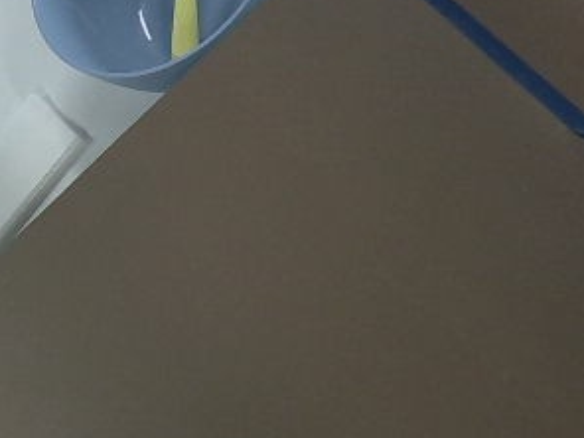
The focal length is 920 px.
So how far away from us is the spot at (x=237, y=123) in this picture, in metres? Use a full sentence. The spot at (x=237, y=123) lies at roughly 0.556 m from the camera.
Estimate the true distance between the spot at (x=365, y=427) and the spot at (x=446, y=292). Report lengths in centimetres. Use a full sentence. The distance from the spot at (x=365, y=427) to the spot at (x=446, y=292) is 8.0 cm.
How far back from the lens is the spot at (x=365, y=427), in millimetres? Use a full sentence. From the viewpoint of this photo, the spot at (x=365, y=427) is 474 mm away.
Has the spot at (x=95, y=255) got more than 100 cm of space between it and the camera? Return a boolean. False
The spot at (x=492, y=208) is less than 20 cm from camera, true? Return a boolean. False
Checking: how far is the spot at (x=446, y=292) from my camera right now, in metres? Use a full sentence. The spot at (x=446, y=292) sits 0.480 m from the camera.
